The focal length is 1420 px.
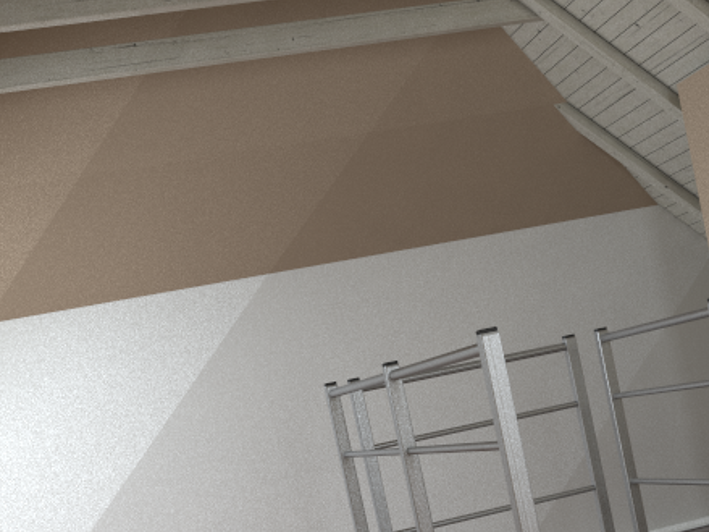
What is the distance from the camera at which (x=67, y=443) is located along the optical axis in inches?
202

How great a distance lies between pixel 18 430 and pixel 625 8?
2.52 meters

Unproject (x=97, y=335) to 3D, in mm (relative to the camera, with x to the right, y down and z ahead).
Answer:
(-909, 255, 5196)

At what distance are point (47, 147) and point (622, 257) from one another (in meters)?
2.21

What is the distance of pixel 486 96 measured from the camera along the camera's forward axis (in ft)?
17.2

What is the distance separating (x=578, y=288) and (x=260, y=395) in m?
1.32

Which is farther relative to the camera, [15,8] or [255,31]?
[255,31]

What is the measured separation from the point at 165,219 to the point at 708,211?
1.88 m

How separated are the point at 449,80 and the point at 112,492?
190cm

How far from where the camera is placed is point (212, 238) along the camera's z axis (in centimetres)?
521

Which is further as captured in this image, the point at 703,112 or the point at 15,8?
the point at 703,112

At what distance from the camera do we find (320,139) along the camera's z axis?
514 centimetres

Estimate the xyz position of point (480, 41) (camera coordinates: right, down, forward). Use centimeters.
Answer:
(45, -78, 513)

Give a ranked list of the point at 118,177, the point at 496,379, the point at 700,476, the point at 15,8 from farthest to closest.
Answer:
the point at 700,476, the point at 118,177, the point at 15,8, the point at 496,379

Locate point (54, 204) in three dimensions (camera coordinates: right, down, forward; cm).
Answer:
(-100, -19, 499)

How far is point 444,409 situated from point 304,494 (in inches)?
24.6

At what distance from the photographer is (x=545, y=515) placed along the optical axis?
5.41 metres

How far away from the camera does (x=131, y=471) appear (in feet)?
16.9

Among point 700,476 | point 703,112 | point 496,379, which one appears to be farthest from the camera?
point 700,476

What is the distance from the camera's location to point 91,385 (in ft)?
17.0

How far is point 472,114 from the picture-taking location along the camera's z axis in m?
5.26

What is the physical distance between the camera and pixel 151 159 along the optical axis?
5012 millimetres

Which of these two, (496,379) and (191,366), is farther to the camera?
(191,366)
